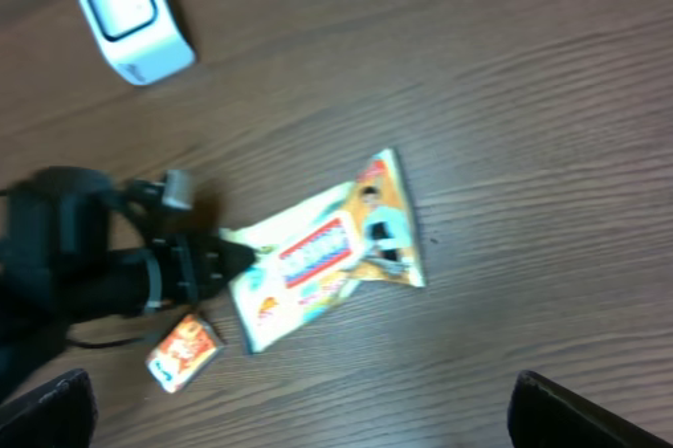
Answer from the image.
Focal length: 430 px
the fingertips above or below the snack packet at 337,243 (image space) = below
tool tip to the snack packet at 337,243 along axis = 0.33 meters
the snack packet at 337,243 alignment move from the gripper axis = right 0.04 meters / down 0.12 meters
